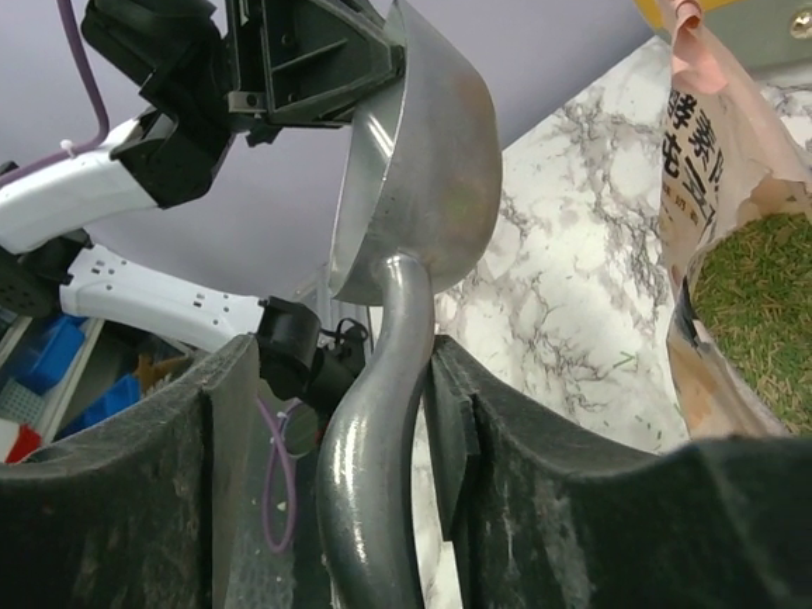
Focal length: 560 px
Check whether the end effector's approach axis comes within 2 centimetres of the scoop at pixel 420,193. no
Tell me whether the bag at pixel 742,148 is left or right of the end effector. right
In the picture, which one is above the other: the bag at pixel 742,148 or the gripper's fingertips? the bag at pixel 742,148
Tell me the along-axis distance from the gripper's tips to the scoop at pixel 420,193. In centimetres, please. about 2.8 centimetres
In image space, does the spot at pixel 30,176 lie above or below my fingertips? above
